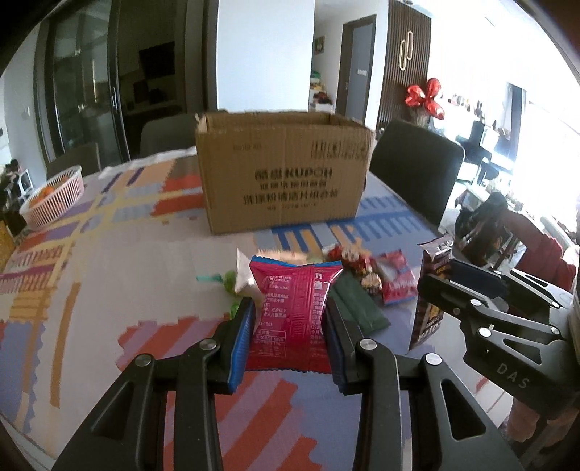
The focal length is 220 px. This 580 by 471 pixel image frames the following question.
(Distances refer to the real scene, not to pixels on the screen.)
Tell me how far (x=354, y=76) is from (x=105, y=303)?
153.59 inches

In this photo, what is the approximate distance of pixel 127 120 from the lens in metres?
2.27

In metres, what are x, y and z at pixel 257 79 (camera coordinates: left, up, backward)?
(0.186, 1.045, -1.096)

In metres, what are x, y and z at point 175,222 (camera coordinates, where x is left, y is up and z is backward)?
(0.185, 0.039, -0.334)

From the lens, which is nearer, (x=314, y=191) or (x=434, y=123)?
(x=314, y=191)

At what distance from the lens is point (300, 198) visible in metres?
0.30

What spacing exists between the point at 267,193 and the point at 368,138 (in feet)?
0.51

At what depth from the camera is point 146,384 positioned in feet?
0.16

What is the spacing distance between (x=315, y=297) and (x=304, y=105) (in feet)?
5.05

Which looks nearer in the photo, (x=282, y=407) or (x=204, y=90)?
(x=282, y=407)

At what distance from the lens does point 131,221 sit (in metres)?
0.34

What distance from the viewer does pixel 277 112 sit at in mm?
337

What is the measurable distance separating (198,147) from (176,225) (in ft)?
0.51

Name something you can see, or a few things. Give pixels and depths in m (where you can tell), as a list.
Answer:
- patterned tablecloth (108, 253): 0.272 m
- red snack packet (291, 315): 0.100 m
- open-topped cardboard box (286, 178): 0.275 m
- dark green packet (357, 304): 0.225 m
- pink basket (54, 195)

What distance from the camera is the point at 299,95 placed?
1230 mm

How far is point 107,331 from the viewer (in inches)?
7.16

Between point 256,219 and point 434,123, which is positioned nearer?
point 256,219

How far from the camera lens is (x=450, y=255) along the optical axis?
13.9 centimetres
